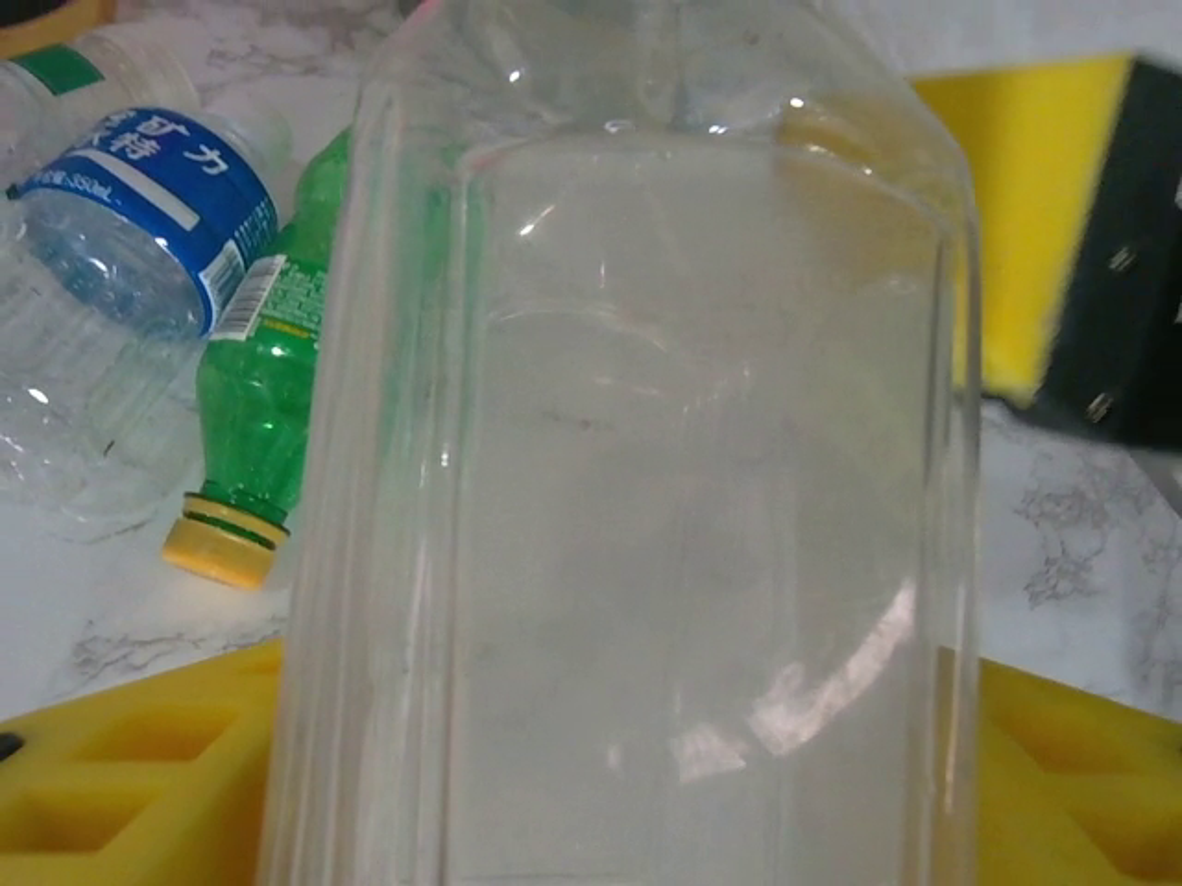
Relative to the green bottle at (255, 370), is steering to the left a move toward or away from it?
toward
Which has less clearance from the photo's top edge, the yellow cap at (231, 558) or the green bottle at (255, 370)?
the green bottle
